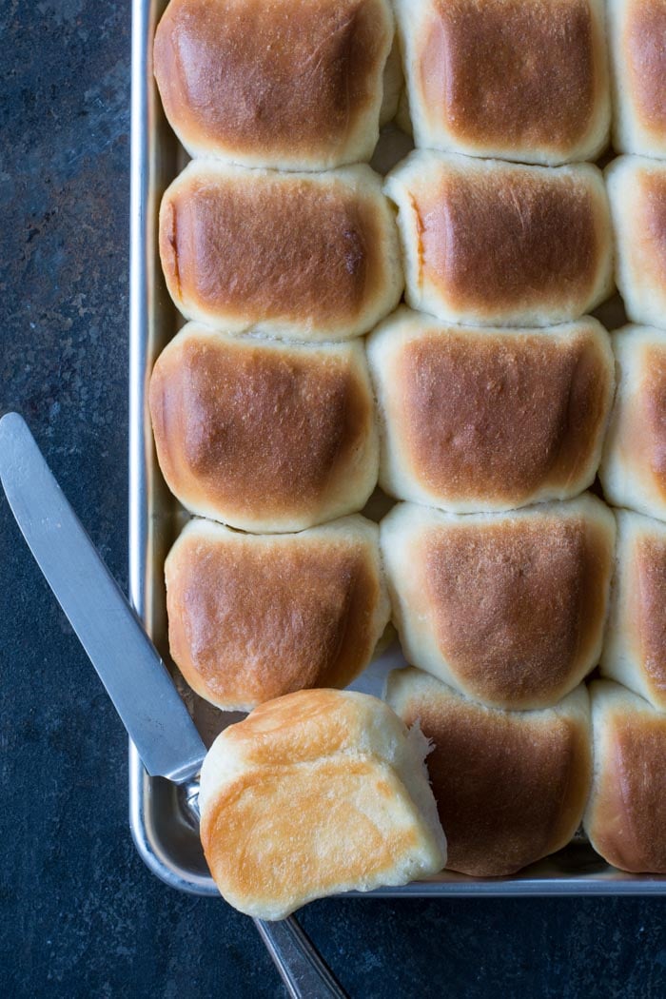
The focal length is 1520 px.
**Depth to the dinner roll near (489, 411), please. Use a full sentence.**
The photo places the dinner roll near (489, 411) at a depth of 0.482 meters.

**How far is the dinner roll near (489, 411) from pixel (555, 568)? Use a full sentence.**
The Euclidean distance from the dinner roll near (489, 411) to pixel (555, 568) measures 0.055 meters.

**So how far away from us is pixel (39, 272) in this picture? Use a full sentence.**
Judging by eye, pixel (39, 272) is 0.578 meters from the camera.

